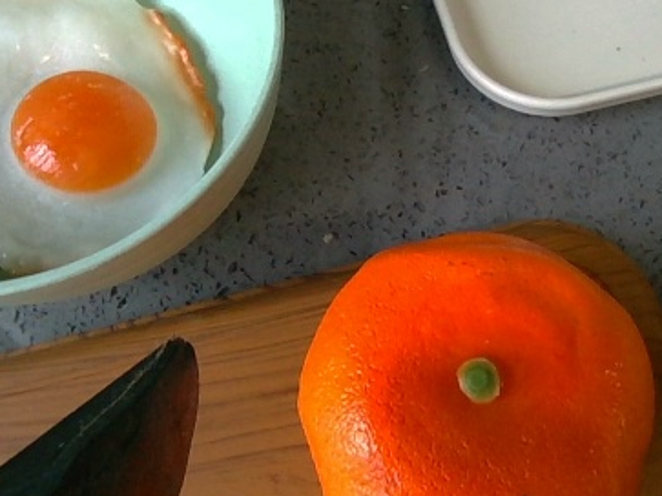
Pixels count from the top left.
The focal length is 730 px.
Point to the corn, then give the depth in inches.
Not visible

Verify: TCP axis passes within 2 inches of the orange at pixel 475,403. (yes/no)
Yes

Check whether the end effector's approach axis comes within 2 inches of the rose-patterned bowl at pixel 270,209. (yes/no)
Not in this picture

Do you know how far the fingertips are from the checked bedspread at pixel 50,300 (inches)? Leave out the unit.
No checked bedspread in this image

